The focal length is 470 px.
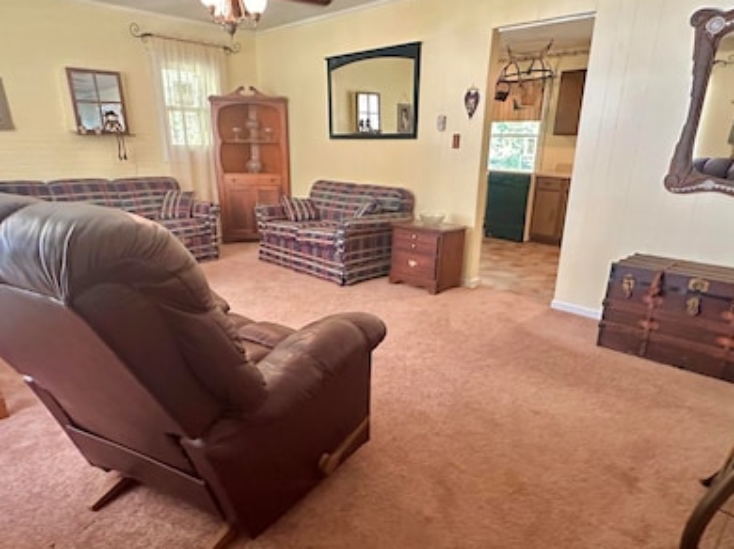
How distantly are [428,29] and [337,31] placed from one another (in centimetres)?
117

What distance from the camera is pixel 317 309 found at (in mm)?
3622

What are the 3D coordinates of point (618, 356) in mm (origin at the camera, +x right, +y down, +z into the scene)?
(1576, 528, 2858)

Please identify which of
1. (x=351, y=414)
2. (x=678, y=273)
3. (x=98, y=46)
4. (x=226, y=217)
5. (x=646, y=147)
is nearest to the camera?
(x=351, y=414)

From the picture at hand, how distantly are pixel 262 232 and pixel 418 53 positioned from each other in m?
2.27

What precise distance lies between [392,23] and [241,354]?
4.25 m

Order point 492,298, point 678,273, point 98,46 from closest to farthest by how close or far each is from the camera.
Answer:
point 678,273
point 492,298
point 98,46

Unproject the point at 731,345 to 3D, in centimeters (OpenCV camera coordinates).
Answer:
(202, 40, 252)

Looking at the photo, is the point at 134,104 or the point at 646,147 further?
the point at 134,104

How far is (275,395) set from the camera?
51.3 inches

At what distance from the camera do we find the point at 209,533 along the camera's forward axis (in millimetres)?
1508

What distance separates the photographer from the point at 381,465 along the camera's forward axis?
181 cm

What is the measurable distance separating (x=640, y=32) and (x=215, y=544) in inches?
147

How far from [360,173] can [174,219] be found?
2.03 metres

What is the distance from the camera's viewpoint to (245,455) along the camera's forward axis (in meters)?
1.26

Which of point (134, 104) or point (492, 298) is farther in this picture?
point (134, 104)

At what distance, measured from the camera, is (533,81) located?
617 cm

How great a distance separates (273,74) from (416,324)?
400cm

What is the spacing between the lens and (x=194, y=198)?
5.25 meters

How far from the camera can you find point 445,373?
2605 mm

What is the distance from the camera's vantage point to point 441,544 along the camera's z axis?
1.43 m

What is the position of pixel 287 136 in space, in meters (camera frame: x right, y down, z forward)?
(-0.97, -1.64, 5.87)

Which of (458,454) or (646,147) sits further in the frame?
(646,147)
